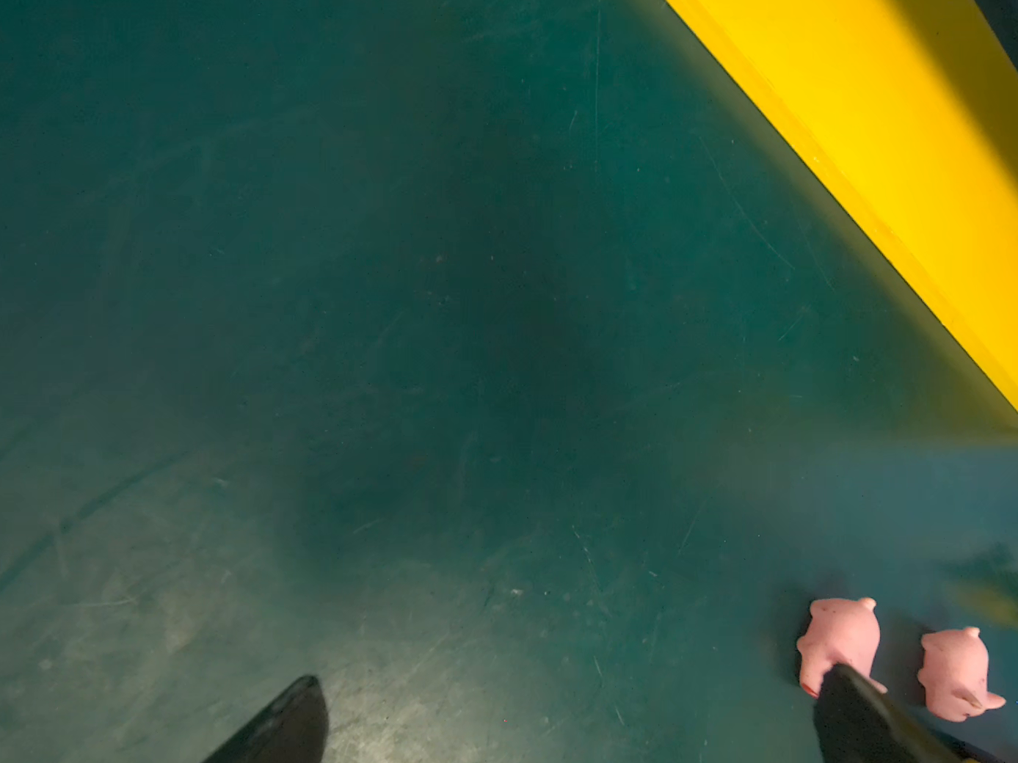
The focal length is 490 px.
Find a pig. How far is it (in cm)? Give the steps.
Location: (839, 638)
Edge pixels: (798, 650), (878, 643)
Size in pixels = √((878 - 798)² + (650 - 643)²) = 80 px
True size ≈ 3.6 cm
Distance = focal length × true size / size in pixels = 490 × 3.6 / 80 = 22.1 cm
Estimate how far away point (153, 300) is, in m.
0.141
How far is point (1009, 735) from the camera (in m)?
0.316
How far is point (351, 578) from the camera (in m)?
0.159
